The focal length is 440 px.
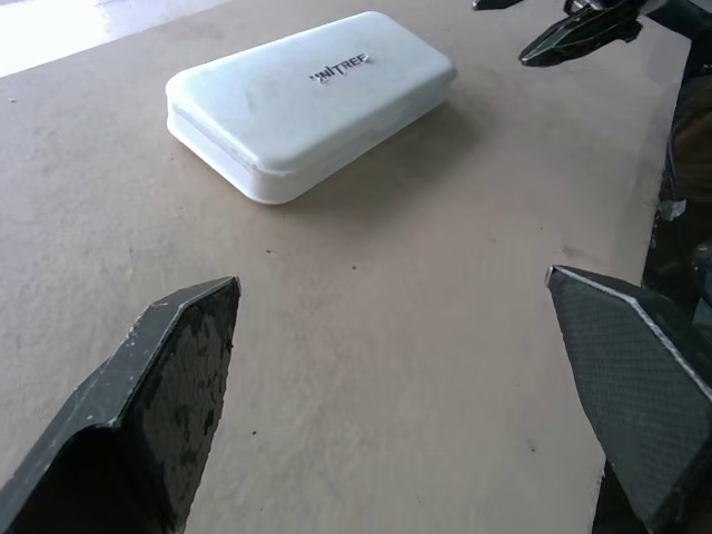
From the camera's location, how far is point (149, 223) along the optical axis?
7.15 inches

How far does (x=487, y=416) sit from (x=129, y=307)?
0.142m

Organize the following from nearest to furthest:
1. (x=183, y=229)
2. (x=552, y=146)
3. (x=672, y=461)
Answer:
(x=672, y=461), (x=183, y=229), (x=552, y=146)

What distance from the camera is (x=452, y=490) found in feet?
0.500

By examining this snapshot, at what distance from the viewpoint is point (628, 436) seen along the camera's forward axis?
0.071 metres

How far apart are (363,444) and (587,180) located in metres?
0.258

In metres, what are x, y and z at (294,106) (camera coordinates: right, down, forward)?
(-0.032, -0.082, 0.222)

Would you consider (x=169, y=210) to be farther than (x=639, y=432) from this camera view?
Yes

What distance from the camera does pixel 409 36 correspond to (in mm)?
307

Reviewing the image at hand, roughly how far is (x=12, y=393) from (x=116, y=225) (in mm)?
72

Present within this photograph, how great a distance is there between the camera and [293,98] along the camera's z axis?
8.84 inches

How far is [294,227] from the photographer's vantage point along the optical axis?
20.3 cm

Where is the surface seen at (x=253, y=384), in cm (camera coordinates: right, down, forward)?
(-3.7, 4.1, 15.5)

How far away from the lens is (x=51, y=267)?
6.21 inches

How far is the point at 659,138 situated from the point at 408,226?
305 mm

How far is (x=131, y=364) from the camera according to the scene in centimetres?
6.1

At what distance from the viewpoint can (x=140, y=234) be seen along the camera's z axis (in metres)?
0.177

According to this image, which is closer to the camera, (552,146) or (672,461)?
(672,461)

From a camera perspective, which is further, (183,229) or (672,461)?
(183,229)

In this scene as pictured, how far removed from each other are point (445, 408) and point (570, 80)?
0.365 m

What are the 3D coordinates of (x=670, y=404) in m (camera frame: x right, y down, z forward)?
(0.044, 0.019, 0.062)

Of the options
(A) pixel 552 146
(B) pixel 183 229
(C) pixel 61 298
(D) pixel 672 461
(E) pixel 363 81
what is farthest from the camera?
(A) pixel 552 146
